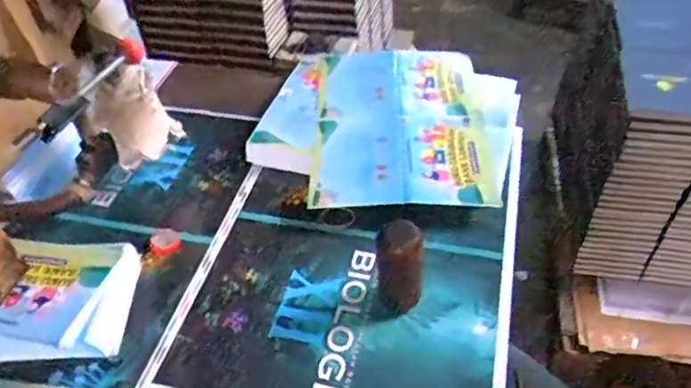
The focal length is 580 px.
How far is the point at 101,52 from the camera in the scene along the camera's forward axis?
0.613 metres

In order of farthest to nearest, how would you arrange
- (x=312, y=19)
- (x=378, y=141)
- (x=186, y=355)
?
(x=312, y=19)
(x=378, y=141)
(x=186, y=355)

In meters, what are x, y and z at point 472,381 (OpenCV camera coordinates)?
(0.116, 0.171, 0.529)

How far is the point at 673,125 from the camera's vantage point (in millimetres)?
1038

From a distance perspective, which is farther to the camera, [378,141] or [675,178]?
[675,178]

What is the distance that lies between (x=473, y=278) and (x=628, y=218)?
0.764 m

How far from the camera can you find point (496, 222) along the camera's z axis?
2.058 ft

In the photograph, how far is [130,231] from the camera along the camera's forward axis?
68.2 cm

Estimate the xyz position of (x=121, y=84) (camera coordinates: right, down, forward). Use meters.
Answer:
(-0.245, -0.120, 0.634)

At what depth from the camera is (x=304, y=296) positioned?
596 mm

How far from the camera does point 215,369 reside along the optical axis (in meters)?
0.542

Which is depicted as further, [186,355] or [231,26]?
[231,26]

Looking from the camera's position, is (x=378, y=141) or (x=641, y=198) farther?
(x=641, y=198)

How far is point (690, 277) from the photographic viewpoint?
1.271 m

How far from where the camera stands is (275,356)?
55.3cm

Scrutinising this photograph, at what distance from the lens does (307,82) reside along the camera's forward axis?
803 mm

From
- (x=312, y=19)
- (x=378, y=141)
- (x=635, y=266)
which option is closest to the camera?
(x=378, y=141)

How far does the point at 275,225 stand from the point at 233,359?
0.174m

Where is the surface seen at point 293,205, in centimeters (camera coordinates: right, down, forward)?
(-6.3, 1.3, 69.7)

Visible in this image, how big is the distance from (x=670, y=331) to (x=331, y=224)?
0.953 meters

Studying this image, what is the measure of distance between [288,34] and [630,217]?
1119 mm

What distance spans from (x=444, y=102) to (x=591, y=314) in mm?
777

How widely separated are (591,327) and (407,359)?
870 mm
